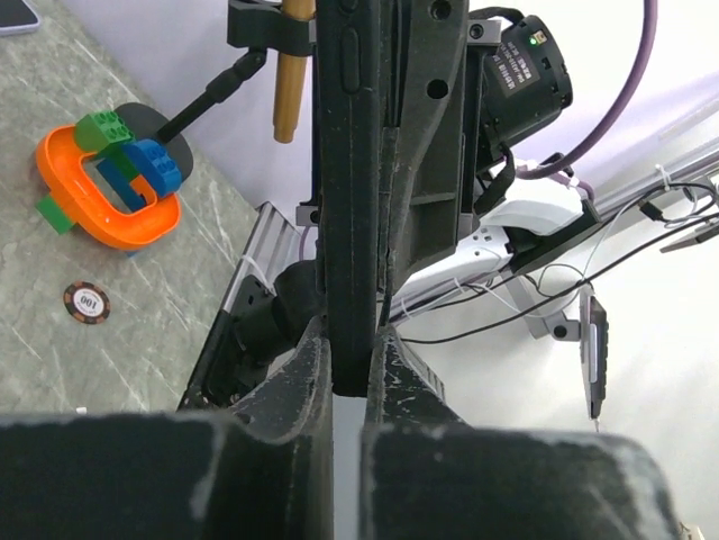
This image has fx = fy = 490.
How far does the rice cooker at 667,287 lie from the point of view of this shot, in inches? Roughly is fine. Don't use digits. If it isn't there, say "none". none
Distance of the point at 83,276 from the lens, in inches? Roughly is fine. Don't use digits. Seventeen inches
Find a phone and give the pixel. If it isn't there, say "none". 354,169
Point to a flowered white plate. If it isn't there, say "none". none
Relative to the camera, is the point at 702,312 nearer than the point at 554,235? No
